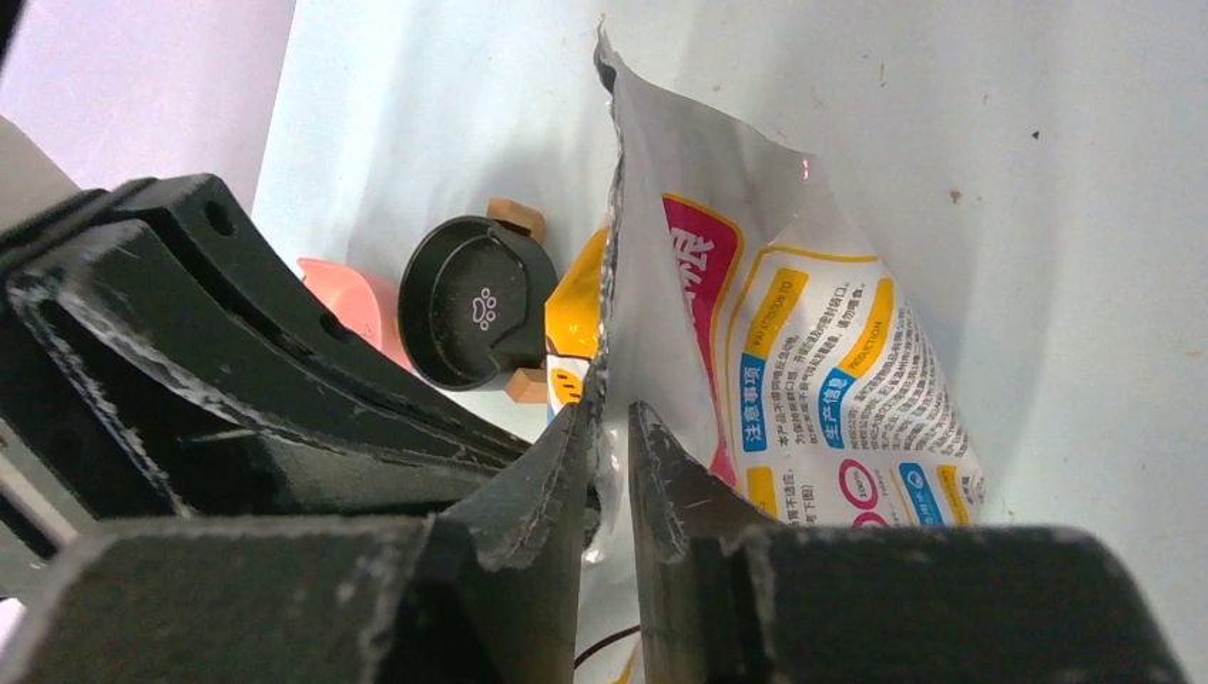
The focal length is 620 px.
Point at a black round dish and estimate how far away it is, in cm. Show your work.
Pixel: (480, 278)
Endpoints: (461, 390), (489, 219)
Span in the image = sqrt((489 - 461)^2 + (390 - 219)^2) = 173 px
True span: about 12.8 cm
Depth = focal length * true span / span in the image = 620 * 12.8 / 173 = 45.9 cm
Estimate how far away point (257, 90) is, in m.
0.696
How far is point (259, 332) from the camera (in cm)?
12.1
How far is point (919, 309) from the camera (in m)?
0.348
